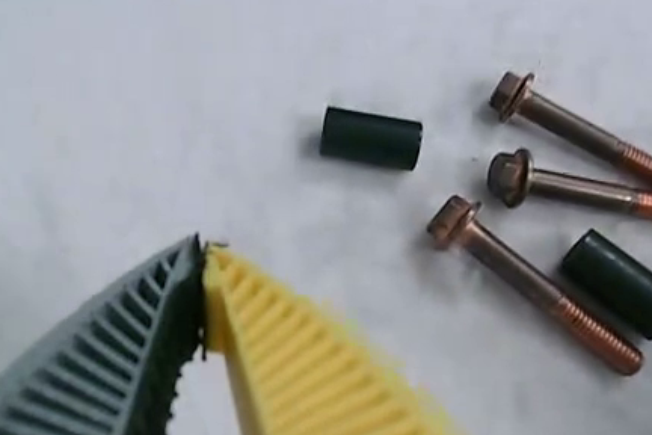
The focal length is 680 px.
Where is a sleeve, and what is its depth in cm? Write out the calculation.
Pixel: (369, 136)
Opposite edges: (322, 131), (419, 147)
Size in the image = √((419 − 322)² + (147 − 131)²) = 98 px
True size ≈ 3.1 cm
Distance from the camera = focal length × true size / size in the image = 680 × 3.1 / 98 = 21.5 cm
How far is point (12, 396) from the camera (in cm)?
9.0
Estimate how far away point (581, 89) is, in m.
0.24
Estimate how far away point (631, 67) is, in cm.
24.6
